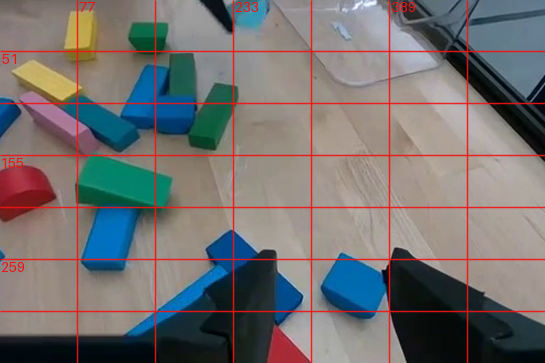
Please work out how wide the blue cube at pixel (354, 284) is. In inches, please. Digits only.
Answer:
1.5
